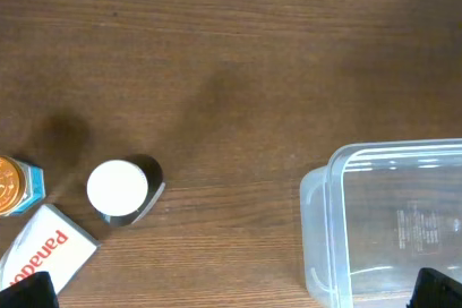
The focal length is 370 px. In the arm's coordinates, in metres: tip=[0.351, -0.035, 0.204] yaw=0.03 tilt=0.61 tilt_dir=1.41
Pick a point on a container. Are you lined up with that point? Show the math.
Container: at (1, 184)
Spot straight below the gripper: (200, 235)
Error right in the image ~ -0.134 m
Error up in the image ~ 0.036 m
Image right, in the arm's axes = (cos(yaw), sin(yaw)) = (cos(0.03), sin(0.03)) = (1.000, 0.030)
Image up, in the arm's axes = (-sin(yaw), cos(yaw)) = (-0.030, 1.000)
Move = error right * image right + error up * image up = -0.134 * (1.000, 0.030) + 0.036 * (-0.030, 1.000) = (-0.135, 0.032) m
Target = tip + move = (0.351, -0.035) + (-0.135, 0.032) = (0.216, -0.003) m
Length of the move = sqrt((-0.135)**2 + 0.032**2) = 0.139 m
Lined up (within 0.02 m)? 0.139 >= 0.02, so no
